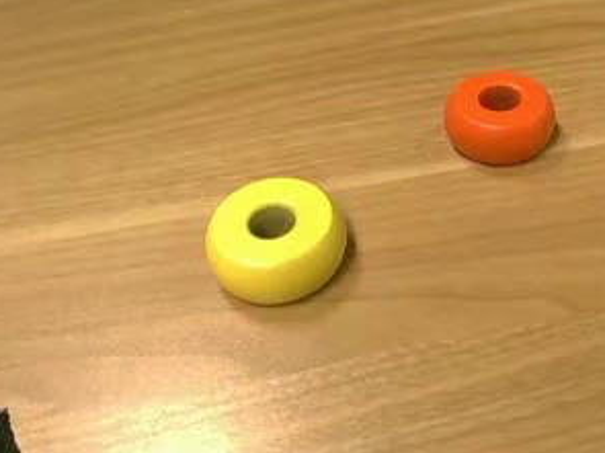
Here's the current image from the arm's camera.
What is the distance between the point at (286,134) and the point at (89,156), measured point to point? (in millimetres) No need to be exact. 85 mm
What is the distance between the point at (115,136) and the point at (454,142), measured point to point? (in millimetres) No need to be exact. 148 mm
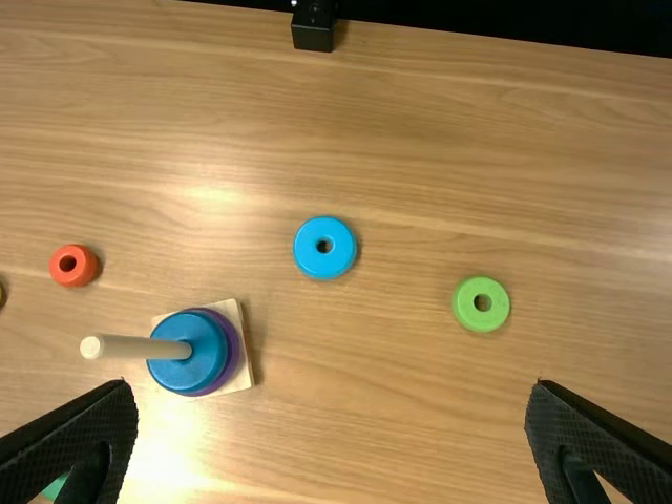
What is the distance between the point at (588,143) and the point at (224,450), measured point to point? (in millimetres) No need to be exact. 483 mm
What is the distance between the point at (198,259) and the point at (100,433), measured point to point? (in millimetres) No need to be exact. 347 mm
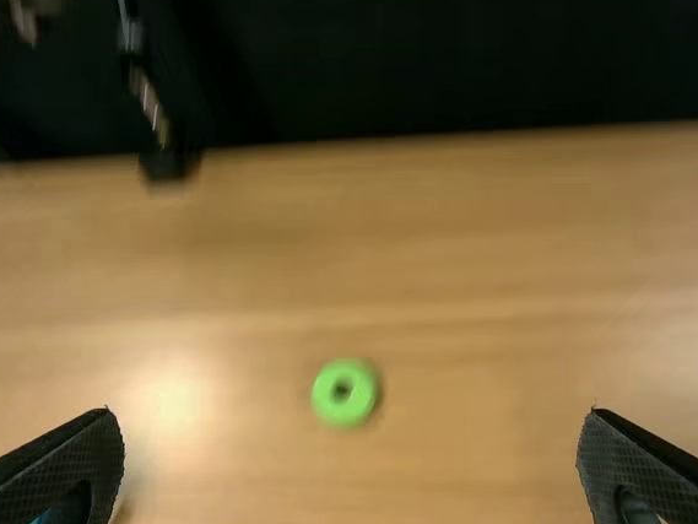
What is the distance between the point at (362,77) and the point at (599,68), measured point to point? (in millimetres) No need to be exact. 309 mm
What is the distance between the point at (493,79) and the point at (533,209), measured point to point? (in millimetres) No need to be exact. 229 mm
